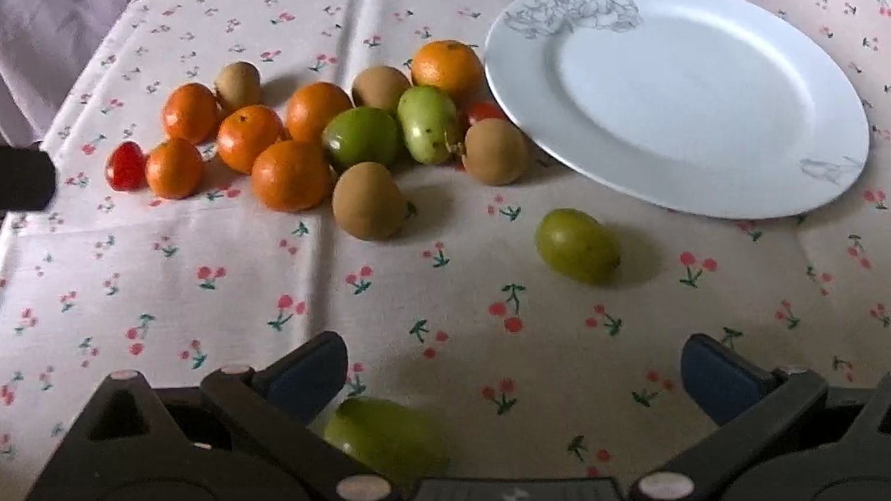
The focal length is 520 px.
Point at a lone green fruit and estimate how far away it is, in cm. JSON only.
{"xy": [578, 245], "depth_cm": 17.4}
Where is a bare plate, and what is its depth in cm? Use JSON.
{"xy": [790, 181], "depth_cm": 19.9}
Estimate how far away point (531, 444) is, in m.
0.148
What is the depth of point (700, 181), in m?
0.202
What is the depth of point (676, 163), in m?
0.212
